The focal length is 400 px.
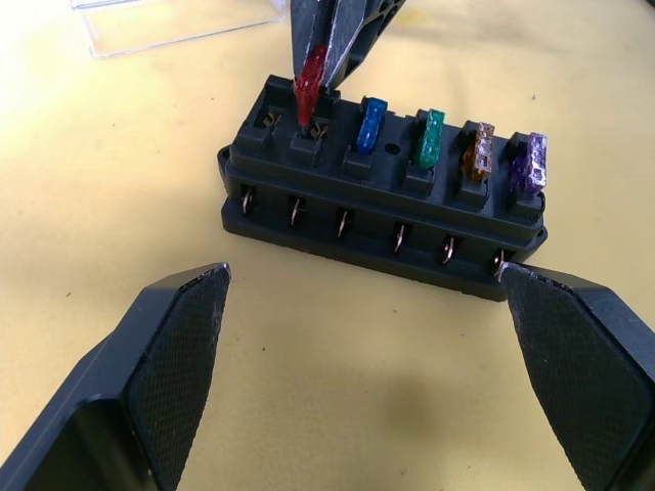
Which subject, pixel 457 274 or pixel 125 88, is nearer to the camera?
pixel 457 274

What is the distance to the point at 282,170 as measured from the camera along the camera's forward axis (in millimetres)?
121

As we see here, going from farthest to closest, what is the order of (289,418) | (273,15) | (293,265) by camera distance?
(273,15) > (293,265) > (289,418)

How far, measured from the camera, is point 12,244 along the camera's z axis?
0.409ft

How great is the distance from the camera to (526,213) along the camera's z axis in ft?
0.39

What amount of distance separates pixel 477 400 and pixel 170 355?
0.09 m

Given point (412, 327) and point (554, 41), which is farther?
point (554, 41)

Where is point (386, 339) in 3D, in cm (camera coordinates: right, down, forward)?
(1.8, 2.9, 12.3)

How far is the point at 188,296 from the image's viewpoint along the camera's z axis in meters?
0.08

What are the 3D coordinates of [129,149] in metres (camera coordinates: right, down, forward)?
(-0.075, -0.035, 0.151)

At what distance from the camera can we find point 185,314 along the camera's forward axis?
74 millimetres

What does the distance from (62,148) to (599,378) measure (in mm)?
175

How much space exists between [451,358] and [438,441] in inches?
0.96

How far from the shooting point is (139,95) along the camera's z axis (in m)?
0.17

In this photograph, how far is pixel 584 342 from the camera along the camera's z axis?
69 millimetres

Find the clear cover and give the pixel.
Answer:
(183,26)

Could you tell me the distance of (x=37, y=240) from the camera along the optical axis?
0.415 feet
